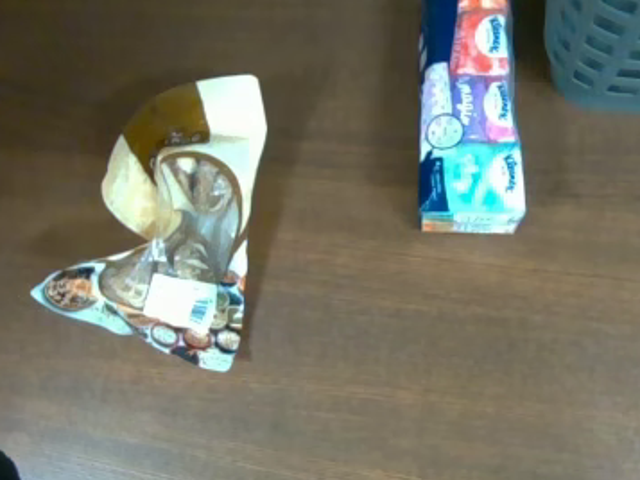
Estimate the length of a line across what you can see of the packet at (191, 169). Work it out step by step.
Real size ~ 20.0 cm
Opposite edges: (129, 334), (226, 78)
Size in the image = sqrt((226 - 129)**2 + (334 - 78)**2) = 274 px
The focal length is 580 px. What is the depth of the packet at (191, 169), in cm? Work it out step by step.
Depth = focal length * real size / size in the image = 580 * 20.0 / 274 = 42.3 cm
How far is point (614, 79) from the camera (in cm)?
41.8
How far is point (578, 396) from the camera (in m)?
0.417
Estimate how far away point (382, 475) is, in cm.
41.5
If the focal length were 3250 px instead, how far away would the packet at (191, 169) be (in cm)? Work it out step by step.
Depth = focal length * real size / size in the image = 3250 * 20.0 / 274 = 237.2 cm
